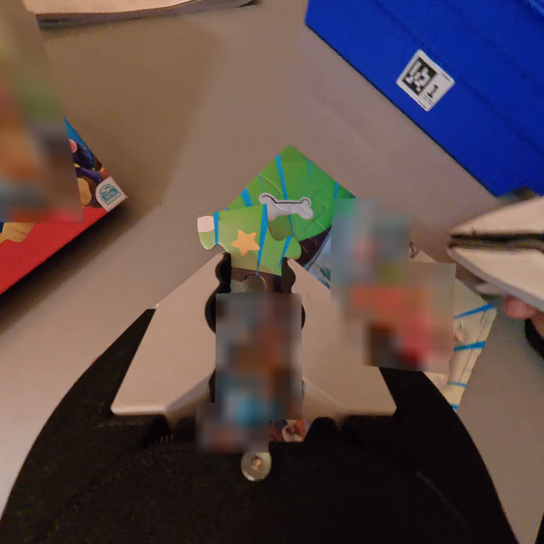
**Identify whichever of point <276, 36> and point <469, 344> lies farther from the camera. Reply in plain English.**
For point <276, 36> versus point <469, 344>, the deeper object is point <276, 36>.

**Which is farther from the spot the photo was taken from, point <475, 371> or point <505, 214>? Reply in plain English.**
For point <475, 371> versus point <505, 214>, the deeper object is point <475, 371>.

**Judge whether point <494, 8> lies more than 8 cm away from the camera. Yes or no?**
Yes

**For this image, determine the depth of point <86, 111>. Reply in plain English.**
From where the picture was taken, point <86, 111> is about 19.6 cm away.

